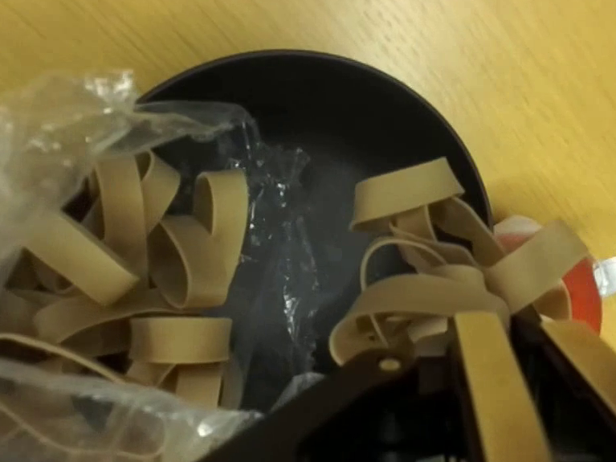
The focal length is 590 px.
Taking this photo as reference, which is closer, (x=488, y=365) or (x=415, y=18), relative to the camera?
(x=488, y=365)

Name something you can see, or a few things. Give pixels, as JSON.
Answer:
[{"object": "black bowl", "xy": [348, 116]}]

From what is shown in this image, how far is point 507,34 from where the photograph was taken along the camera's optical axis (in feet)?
0.932

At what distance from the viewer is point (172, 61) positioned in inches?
10.37

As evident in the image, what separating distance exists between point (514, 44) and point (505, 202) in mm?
81

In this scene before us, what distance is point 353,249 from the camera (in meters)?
0.289

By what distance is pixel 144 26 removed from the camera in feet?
0.845

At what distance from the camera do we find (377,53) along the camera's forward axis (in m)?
0.276

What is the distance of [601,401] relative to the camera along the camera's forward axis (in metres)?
0.096

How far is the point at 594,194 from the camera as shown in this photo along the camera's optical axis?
12.53 inches

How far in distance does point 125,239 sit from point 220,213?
3.1cm

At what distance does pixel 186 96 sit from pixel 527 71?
0.567 feet

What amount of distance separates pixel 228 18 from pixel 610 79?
0.199 metres

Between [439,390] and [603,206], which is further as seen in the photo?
[603,206]

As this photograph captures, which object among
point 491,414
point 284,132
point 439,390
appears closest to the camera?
point 491,414

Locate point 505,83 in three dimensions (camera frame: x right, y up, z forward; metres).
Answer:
(0.100, 0.075, 0.291)

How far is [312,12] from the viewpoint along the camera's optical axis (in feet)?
0.875

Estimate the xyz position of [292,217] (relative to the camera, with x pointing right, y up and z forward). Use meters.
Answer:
(-0.007, 0.006, 0.275)
